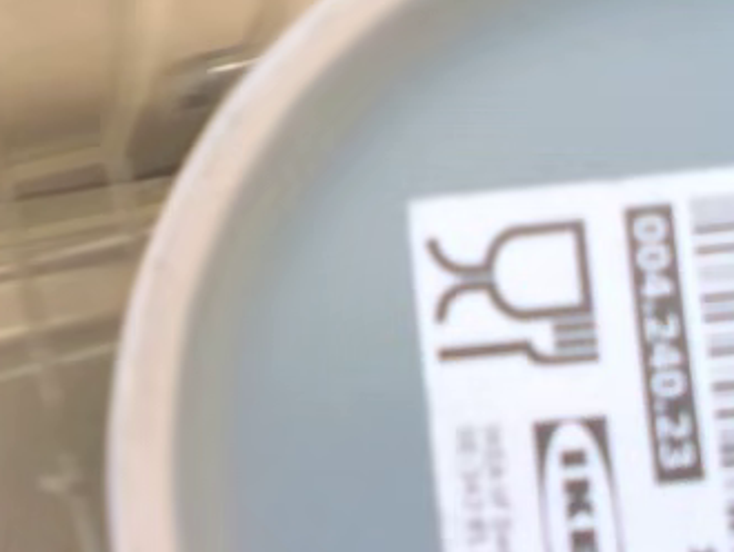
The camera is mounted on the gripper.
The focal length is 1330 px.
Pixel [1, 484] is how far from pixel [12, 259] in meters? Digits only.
0.108
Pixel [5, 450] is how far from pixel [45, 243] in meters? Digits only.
0.105
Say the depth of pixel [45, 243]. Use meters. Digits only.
0.653
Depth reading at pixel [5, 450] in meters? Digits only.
0.624
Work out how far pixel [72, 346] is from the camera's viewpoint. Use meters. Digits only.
0.655
